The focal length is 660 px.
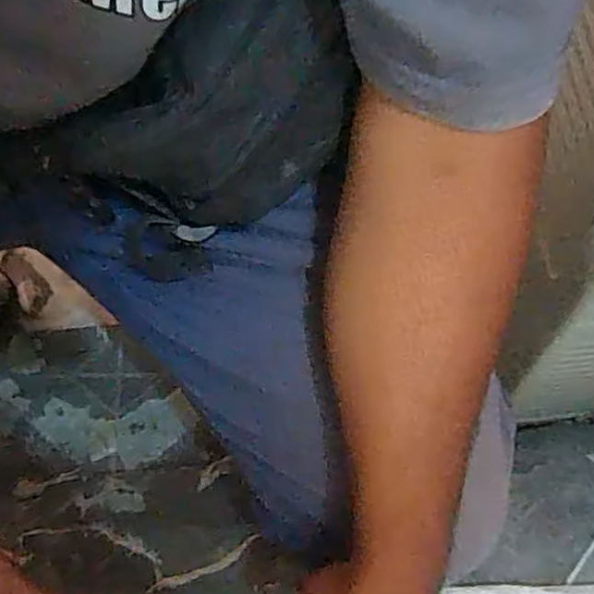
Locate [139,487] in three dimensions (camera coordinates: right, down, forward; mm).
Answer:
(-144, 173, 576)

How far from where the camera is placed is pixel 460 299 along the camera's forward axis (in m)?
0.311

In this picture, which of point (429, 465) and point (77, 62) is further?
point (429, 465)

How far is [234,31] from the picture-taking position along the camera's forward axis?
0.289 m

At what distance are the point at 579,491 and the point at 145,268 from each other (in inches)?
15.86

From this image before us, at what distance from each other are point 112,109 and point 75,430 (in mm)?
424

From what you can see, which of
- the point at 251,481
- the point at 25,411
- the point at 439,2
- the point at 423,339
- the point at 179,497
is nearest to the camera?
the point at 439,2

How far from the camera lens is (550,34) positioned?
274mm

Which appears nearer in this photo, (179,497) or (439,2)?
(439,2)

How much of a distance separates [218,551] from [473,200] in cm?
36.5

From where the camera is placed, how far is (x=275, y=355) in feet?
1.303

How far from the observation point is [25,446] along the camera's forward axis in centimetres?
62.1

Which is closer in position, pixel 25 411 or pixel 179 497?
pixel 179 497

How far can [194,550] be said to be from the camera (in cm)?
52.5

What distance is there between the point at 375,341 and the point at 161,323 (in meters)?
0.154

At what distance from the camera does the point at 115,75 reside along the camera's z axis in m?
0.290

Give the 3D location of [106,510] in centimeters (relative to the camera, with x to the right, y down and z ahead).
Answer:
(-16.8, 18.9, 55.5)

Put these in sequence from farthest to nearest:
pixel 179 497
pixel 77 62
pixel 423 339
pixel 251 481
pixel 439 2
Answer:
1. pixel 179 497
2. pixel 251 481
3. pixel 423 339
4. pixel 77 62
5. pixel 439 2

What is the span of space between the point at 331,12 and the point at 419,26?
5.3cm

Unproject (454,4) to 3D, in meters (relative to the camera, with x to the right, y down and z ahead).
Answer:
(0.056, -0.103, 0.255)

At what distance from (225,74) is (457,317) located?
5.83 inches

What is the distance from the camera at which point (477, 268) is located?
1.006 feet

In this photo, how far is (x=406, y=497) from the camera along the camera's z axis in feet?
1.103
